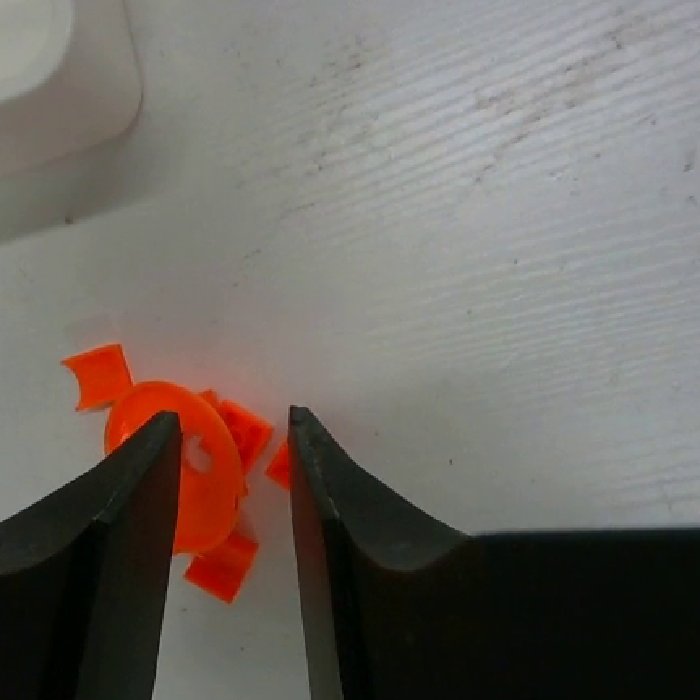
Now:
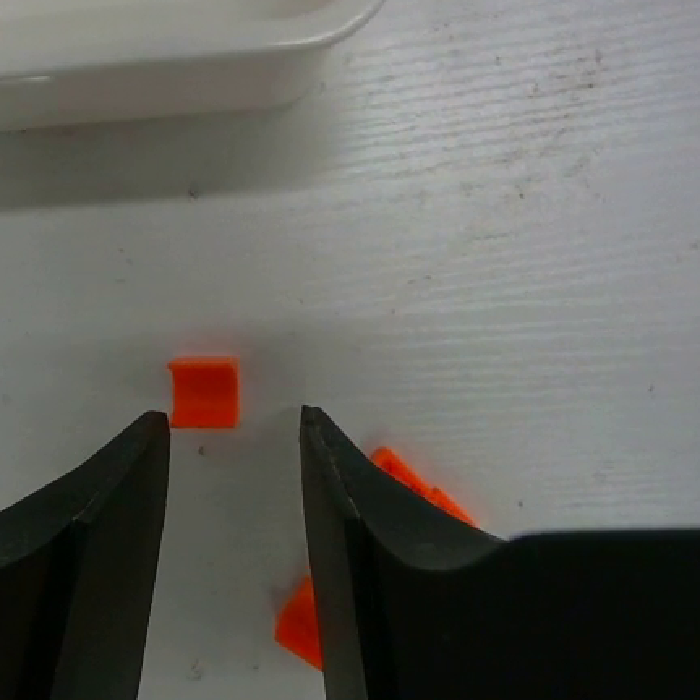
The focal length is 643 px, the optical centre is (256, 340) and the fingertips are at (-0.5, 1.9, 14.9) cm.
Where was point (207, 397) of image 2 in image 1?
[103, 380]
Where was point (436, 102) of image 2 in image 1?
[238, 108]
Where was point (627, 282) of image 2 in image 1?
[425, 222]
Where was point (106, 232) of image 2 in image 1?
[12, 263]
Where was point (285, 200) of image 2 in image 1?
[138, 210]
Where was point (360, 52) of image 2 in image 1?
[170, 80]
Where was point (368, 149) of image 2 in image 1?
[193, 155]
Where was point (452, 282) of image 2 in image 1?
[278, 251]
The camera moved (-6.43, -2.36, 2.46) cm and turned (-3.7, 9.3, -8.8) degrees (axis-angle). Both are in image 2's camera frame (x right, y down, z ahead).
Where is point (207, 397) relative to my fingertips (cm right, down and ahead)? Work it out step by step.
In image 1: (103, 380)
Lens distortion: small
With the camera's turn undone = (103, 380) rotated by (3.7, -9.3, 8.8) degrees = (-14, 306)
Shift in x = -14 - 207 = -221 px
Pixels from centre = -14 - 256 = -270 px
Depth = (focal length · move right - pixels from centre · move ahead) / shift = (643 · (-6.43) - (-270) · 2.46) / (-221) = (-4134.49 - (-664.2)) / (-221) = -3470.29 / (-221) = 15.7 cm
Right of the camera = (x - centre x) · depth / focal length = (207 - 256) · 15.7 / 643 = -1.2 cm
Down from the camera = (y - centre y) · depth / focal length = (397 - 340) · 15.7 / 643 = 1.4 cm
From the fingertips = (right, down, depth) - fingertips = (-1.2, 1.4, 15.7) - (-0.5, 1.9, 14.9) = (-0.7, -0.5, 0.8) cm
Would closing now pinch that exact spot? maybe
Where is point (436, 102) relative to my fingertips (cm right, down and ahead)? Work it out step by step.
In image 1: (238, 108)
Lens distortion: small
With the camera's turn undone = (238, 108) rotated by (3.7, -9.3, 8.8) degrees = (171, 48)
Shift in x = 171 - 436 = -265 px
Pixels from centre = 171 - 256 = -85 px
Depth = (focal length · move right - pixels from centre · move ahead) / shift = (643 · (-6.43) - (-85) · 2.46) / (-265) = (-4134.49 - (-209.1)) / (-265) = -3925.39 / (-265) = 14.8 cm
Right of the camera = (x - centre x) · depth / focal length = (436 - 256) · 14.8 / 643 = 4.1 cm
Down from the camera = (y - centre y) · depth / focal length = (102 - 340) · 14.8 / 643 = -5.5 cm
From the fingertips = (right, down, depth) - fingertips = (4.1, -5.5, 14.8) - (-0.5, 1.9, 14.9) = (4.6, -7.4, -0.1) cm
Would closing now pinch that exact spot? no
